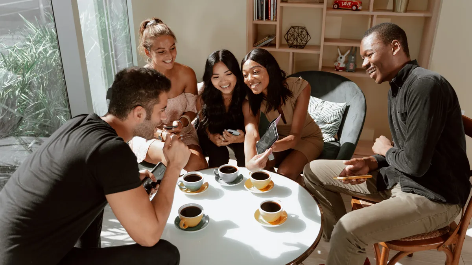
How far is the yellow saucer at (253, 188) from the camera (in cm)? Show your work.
Edges: (244, 185), (273, 187)
Actual size ≈ 14.2 cm
Size in pixels = √((273 - 244)² + (187 - 185)²) = 29 px
Focal length ≈ 360 px
Distance = focal length × actual size / size in pixels = 360 × 14.2 / 29 = 176.3 cm
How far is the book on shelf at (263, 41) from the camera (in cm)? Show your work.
Edges: (255, 47), (275, 35)
Actual size ≈ 20.4 cm
Size in pixels = √((275 - 255)² + (47 - 35)²) = 23 px
Distance = focal length × actual size / size in pixels = 360 × 20.4 / 23 = 319.3 cm
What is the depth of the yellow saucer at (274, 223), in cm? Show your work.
Edges: (254, 216), (287, 218)
Actual size ≈ 13.6 cm
Size in pixels = √((287 - 254)² + (218 - 216)²) = 33 px
Distance = focal length × actual size / size in pixels = 360 × 13.6 / 33 = 148.4 cm
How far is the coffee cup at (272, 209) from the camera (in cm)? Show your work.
Edges: (259, 210), (283, 210)
Actual size ≈ 9.8 cm
Size in pixels = 283 - 259 = 24 px
Distance = focal length × actual size / size in pixels = 360 × 9.8 / 24 = 147.0 cm
